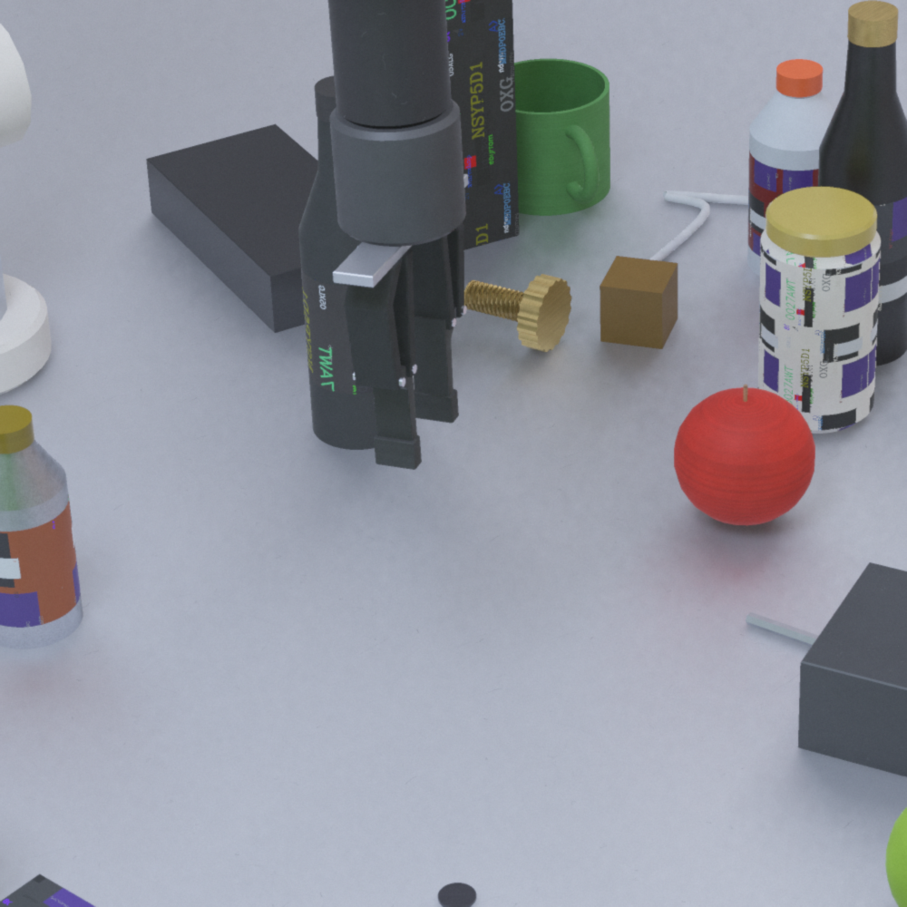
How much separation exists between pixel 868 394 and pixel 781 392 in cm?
5.5

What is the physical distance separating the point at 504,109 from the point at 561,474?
0.32 metres

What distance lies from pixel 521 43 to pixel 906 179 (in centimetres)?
55.5

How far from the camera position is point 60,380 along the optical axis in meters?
2.00

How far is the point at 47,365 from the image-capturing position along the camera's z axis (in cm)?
201.6

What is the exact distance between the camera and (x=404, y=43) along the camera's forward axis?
1501 mm

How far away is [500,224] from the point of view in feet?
6.98

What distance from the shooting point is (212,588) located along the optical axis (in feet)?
5.89

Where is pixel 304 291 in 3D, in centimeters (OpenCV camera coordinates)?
(-9.0, -9.7, 187.9)

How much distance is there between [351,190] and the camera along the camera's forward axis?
154.3cm

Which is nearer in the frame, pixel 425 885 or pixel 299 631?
pixel 425 885

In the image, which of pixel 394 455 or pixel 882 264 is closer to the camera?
pixel 394 455

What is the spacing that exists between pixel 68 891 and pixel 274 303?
0.61 m

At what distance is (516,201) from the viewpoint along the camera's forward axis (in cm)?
212.5

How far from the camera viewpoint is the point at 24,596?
1.73 metres

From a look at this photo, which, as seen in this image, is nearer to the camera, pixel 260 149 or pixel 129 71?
pixel 260 149

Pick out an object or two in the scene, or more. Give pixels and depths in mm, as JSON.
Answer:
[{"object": "box", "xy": [241, 214], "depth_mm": 2088}, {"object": "block", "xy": [638, 302], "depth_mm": 1991}]

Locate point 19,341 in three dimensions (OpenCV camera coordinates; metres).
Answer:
(-0.274, -0.071, 1.978)
